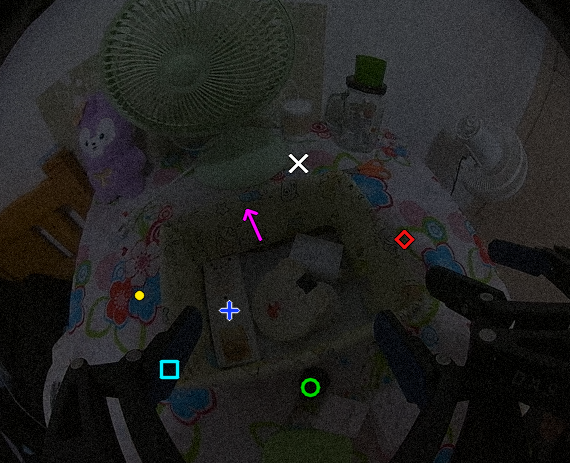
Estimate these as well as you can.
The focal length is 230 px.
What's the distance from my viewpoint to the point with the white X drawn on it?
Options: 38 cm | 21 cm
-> 38 cm
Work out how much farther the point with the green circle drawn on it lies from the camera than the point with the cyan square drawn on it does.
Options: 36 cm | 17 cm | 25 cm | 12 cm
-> 12 cm
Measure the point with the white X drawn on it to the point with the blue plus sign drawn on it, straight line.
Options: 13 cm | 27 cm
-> 27 cm
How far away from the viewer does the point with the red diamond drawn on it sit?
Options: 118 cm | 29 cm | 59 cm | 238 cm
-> 29 cm
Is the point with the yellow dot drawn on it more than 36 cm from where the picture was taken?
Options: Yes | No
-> No
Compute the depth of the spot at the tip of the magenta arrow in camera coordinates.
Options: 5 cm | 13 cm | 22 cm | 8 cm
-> 22 cm
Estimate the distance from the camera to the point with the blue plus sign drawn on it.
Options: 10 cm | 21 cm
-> 21 cm
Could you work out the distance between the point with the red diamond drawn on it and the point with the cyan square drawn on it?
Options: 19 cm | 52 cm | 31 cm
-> 31 cm
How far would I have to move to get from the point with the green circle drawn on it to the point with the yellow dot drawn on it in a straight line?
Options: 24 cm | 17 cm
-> 24 cm
